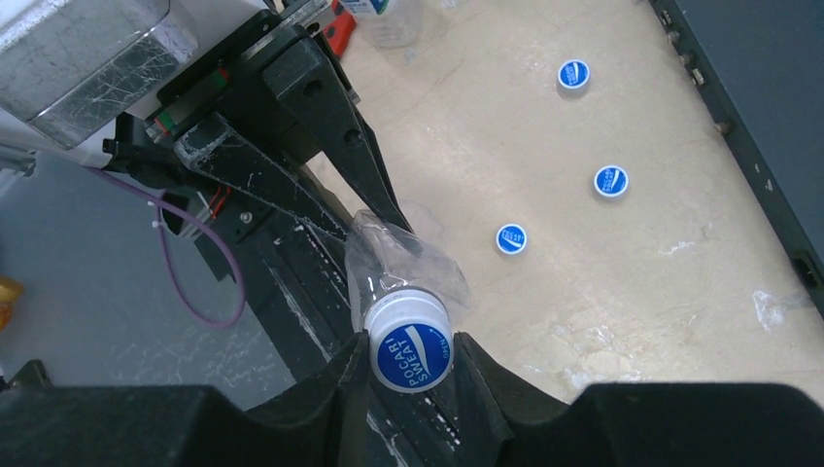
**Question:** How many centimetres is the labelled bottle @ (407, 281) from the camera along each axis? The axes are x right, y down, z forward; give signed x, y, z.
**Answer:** [-0.5, 1.7, 16.6]

